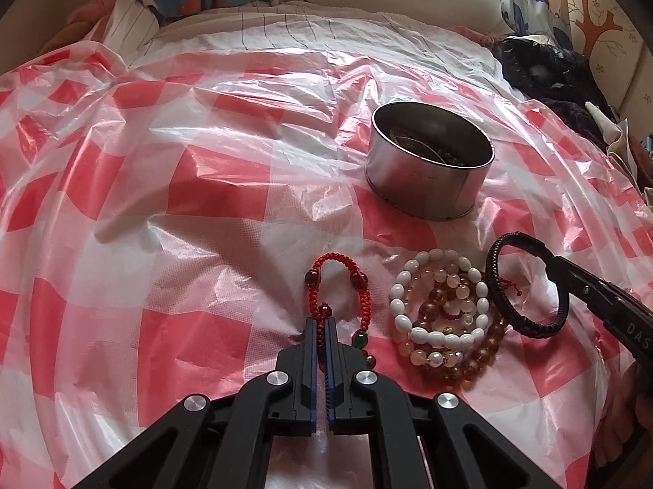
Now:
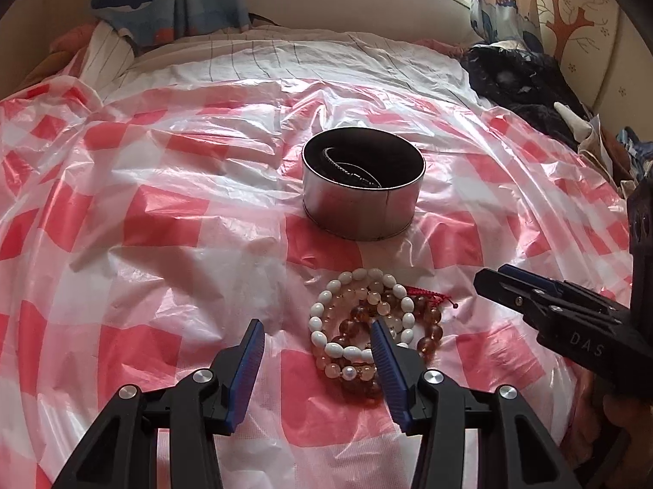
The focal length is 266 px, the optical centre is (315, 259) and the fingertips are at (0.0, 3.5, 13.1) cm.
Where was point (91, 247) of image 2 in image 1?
[124, 215]
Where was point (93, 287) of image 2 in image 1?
[128, 262]
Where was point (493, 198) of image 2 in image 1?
[541, 190]
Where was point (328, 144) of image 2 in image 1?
[393, 117]
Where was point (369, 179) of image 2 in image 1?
[434, 157]
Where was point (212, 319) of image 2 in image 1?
[283, 304]
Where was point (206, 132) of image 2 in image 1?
[254, 95]
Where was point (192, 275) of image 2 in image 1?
[259, 252]
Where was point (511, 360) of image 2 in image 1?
[563, 352]
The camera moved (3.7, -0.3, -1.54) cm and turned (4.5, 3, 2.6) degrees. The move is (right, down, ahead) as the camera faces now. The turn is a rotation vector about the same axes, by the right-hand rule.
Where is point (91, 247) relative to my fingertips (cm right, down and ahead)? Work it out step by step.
Same point in image 1: (124, 215)
Lens distortion: too large to triangulate
Estimated depth ≈ 13.3 cm
Right of the camera ≈ -15.3 cm
Down from the camera ≈ -0.8 cm
Offset = (right, down, depth) - fingertips = (-15.3, -0.8, 13.3) - (0.0, 3.5, 13.1) = (-15.3, -4.3, 0.2) cm
If I closed now, would that point be between the fingertips? no
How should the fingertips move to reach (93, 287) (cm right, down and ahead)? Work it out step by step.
Same point in image 1: (128, 262)
Lens distortion: too large to triangulate
Estimated depth ≈ 12.1 cm
Right of the camera ≈ -13.7 cm
Down from the camera ≈ 1.7 cm
Offset = (right, down, depth) - fingertips = (-13.7, 1.7, 12.1) - (0.0, 3.5, 13.1) = (-13.7, -1.8, -1.0) cm
If I closed now, would that point be between the fingertips? no
